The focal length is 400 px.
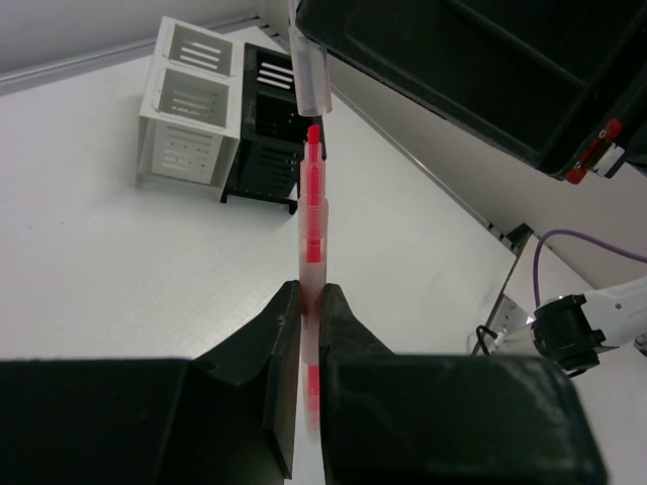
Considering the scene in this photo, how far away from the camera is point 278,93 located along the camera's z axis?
51.3 centimetres

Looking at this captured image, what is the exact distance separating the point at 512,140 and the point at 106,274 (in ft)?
1.462

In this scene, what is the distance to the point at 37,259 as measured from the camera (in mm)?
419

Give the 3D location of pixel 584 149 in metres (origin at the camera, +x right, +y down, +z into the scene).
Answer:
(0.074, -0.028, 0.112)

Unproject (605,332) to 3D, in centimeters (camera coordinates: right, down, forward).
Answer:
(31.9, 9.8, 44.7)

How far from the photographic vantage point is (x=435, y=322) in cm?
59.0

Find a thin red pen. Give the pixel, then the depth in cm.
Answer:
[312, 217], 12.9 cm

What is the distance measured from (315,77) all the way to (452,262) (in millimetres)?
607

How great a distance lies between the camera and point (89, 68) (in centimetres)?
58.7

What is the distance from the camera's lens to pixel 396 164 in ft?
2.456

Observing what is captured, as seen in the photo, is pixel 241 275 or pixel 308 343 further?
pixel 241 275

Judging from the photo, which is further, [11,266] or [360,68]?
[11,266]

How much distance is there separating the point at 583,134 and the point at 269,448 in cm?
11.6

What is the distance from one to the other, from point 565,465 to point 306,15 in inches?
3.99

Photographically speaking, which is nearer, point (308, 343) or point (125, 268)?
point (308, 343)

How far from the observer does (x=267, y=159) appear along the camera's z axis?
0.494 meters

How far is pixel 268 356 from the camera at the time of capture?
8.0cm

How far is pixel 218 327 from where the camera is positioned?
459mm
